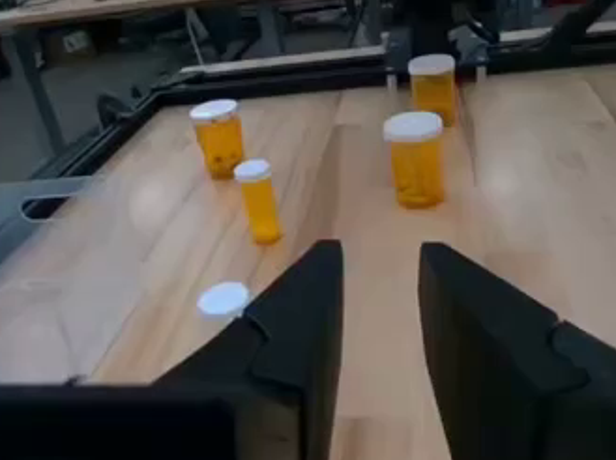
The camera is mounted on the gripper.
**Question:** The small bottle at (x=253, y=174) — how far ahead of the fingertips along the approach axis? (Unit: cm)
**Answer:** The small bottle at (x=253, y=174): 31.1 cm.

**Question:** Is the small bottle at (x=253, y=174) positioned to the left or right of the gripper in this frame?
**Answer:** Should be left.

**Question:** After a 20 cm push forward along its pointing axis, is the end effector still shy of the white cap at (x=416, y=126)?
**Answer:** Yes.

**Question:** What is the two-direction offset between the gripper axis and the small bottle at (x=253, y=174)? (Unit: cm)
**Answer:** Go 7.0 cm to the left and 9.5 cm down.

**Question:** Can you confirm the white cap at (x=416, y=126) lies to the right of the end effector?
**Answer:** Yes.

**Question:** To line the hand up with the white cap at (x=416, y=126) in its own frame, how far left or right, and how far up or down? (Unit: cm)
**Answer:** In gripper coordinates, pointing the fingers straight at the white cap at (x=416, y=126) calls for a shift of 5.0 cm to the right and 7.0 cm down.

